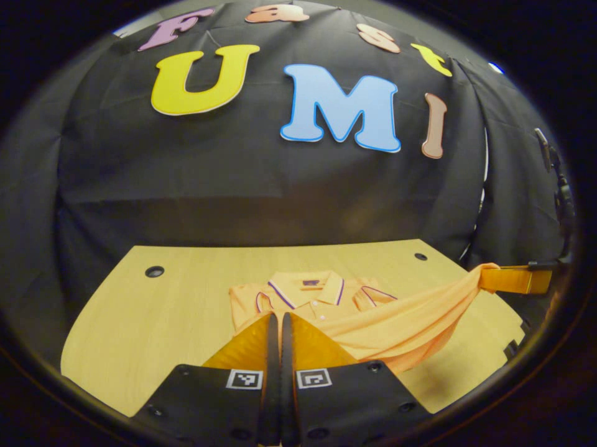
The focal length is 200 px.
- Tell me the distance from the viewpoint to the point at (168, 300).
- 13.2 in
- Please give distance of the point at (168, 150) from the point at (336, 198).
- 22.0 in
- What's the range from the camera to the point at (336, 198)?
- 25.1 in
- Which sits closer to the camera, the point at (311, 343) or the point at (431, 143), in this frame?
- the point at (311, 343)
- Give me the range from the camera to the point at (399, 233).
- 30.1 in
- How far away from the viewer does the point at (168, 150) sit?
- 18.3 in
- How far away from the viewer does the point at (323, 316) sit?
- 14.2 in
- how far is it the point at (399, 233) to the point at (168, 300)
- 33.2 in
